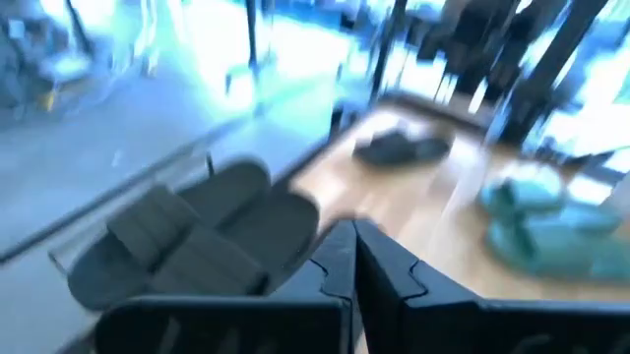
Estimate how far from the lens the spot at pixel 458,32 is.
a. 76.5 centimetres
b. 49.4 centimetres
b
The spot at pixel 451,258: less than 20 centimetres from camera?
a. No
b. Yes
a
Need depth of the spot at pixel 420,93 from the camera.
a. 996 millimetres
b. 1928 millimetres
a
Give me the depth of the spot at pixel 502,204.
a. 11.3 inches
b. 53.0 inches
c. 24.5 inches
c
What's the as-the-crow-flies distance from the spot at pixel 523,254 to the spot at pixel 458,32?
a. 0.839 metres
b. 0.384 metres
b
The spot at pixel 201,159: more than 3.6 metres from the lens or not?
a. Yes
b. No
b
